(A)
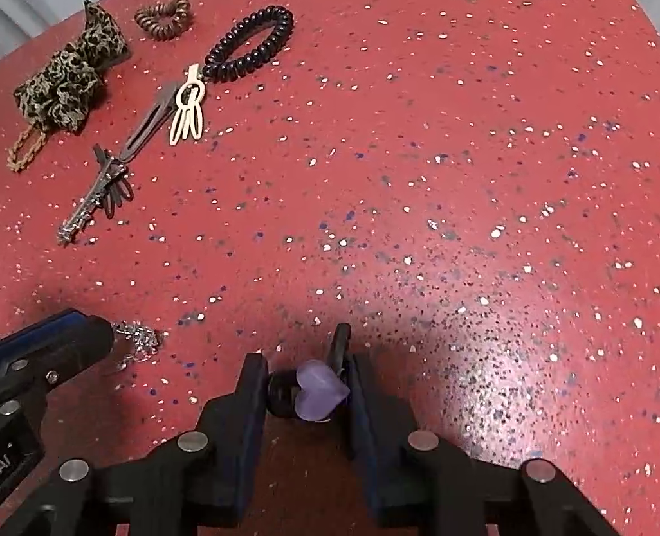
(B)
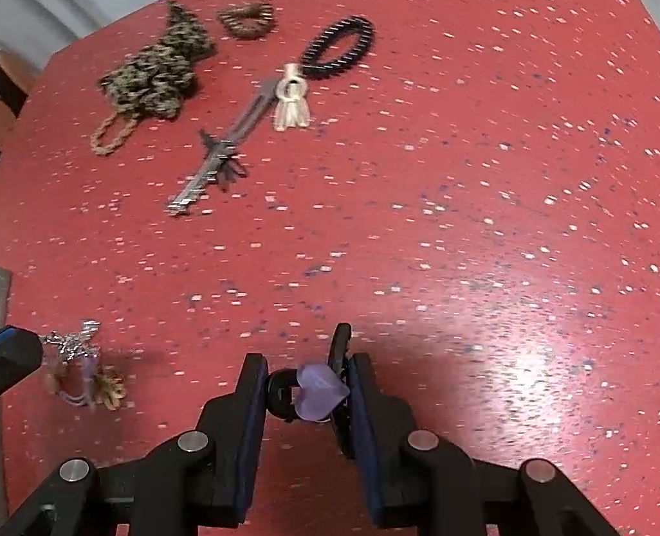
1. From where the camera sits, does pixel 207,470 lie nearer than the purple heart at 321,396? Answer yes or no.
Yes
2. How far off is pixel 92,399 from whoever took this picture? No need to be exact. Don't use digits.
Twenty-three centimetres
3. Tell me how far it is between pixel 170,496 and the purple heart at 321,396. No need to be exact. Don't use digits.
Six centimetres
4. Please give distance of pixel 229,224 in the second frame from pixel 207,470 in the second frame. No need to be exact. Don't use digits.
Eighteen centimetres
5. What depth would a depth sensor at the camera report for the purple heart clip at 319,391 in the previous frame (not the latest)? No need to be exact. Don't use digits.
Eleven centimetres
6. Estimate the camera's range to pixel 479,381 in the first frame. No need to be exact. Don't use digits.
Fourteen centimetres
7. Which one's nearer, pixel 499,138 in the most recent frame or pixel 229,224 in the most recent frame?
Pixel 499,138 in the most recent frame
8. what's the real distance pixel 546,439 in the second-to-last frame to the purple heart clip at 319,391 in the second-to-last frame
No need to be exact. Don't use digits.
Nine centimetres
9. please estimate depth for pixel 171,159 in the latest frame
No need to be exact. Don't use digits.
Twenty-seven centimetres
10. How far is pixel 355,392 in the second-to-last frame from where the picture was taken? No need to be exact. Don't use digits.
Ten centimetres
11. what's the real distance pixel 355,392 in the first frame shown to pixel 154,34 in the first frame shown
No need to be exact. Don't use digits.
Twenty-eight centimetres
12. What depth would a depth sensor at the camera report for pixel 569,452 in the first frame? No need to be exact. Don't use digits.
Twelve centimetres
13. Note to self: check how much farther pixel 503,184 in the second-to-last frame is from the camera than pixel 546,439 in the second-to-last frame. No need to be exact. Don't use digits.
Three centimetres
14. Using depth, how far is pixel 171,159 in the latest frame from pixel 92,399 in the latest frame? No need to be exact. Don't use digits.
Nineteen centimetres
